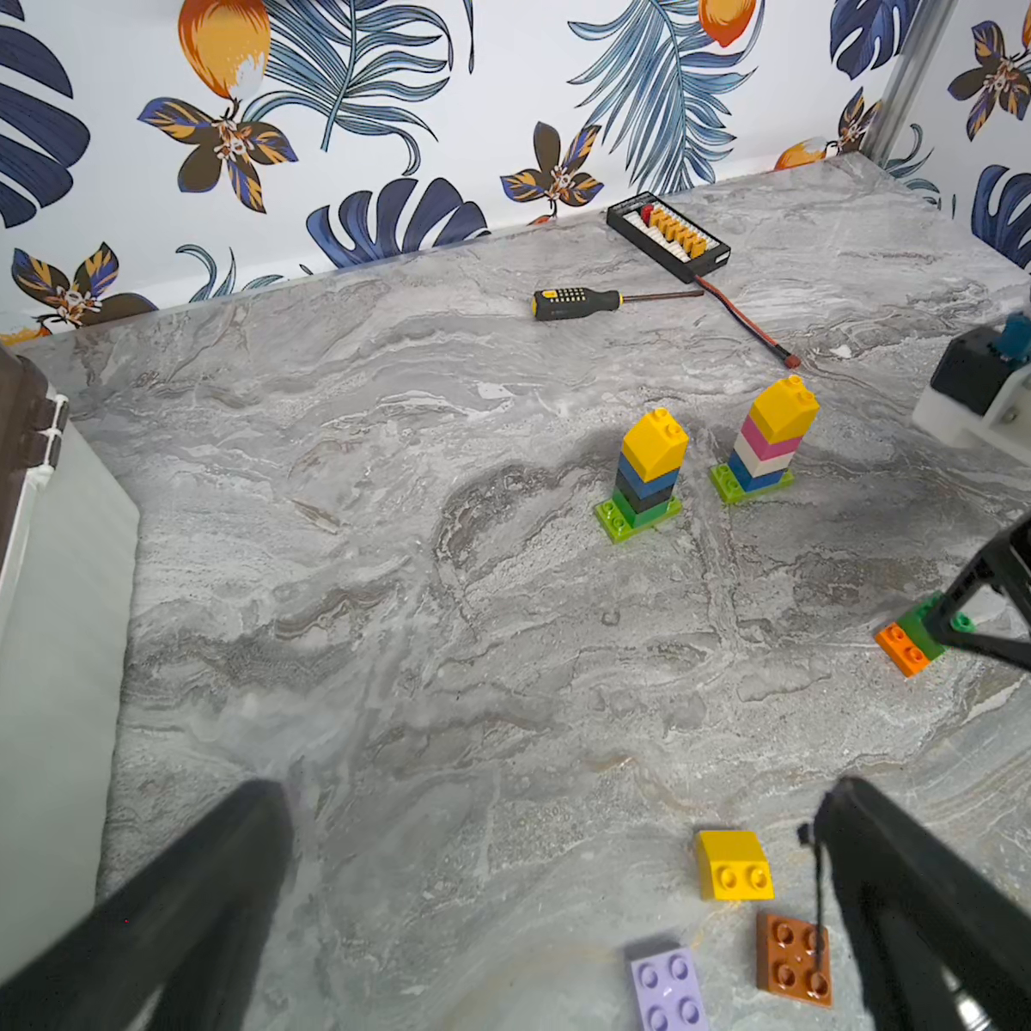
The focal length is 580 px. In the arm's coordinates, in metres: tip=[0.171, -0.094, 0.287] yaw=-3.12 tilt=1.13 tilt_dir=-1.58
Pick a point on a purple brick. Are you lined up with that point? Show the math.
Purple brick: pixel (663, 975)
Spot straight below the gripper: (533, 918)
Error right in the picture: about 0.066 m
Error up in the picture: about -0.023 m
Picture right, in the arm's axes = (cos(yaw), sin(yaw)) = (cos(-3.12), sin(-3.12)) = (-1.000, -0.022)
Picture up, in the arm's axes = (-sin(yaw), cos(yaw)) = (0.022, -1.000)
Move = error right * picture right + error up * picture up = 0.066 * (-1.000, -0.022) + (-0.023) * (0.022, -1.000) = (-0.067, 0.022) m
Target = tip + move = (0.171, -0.094) + (-0.067, 0.022) = (0.104, -0.072) m
Length of the move = sqrt((-0.067)^2 + 0.022^2) = 0.071 m
Lined up (within 0.02 m)? 0.071 >= 0.02, so no
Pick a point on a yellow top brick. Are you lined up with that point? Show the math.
Yellow top brick: pixel (783, 410)
Spot straight below the gripper: (533, 918)
Error right in the picture: about 0.175 m
Error up in the picture: about 0.278 m
Picture right, in the arm's axes = (cos(yaw), sin(yaw)) = (cos(-3.12), sin(-3.12)) = (-1.000, -0.022)
Picture up, in the arm's axes = (-sin(yaw), cos(yaw)) = (0.022, -1.000)
Move = error right * picture right + error up * picture up = 0.175 * (-1.000, -0.022) + 0.278 * (0.022, -1.000) = (-0.169, -0.282) m
Target = tip + move = (0.171, -0.094) + (-0.169, -0.282) = (0.002, -0.376) m
Length of the move = sqrt((-0.169)^2 + (-0.282)^2) = 0.329 m
Lined up (within 0.02 m)? 0.329 >= 0.02, so no
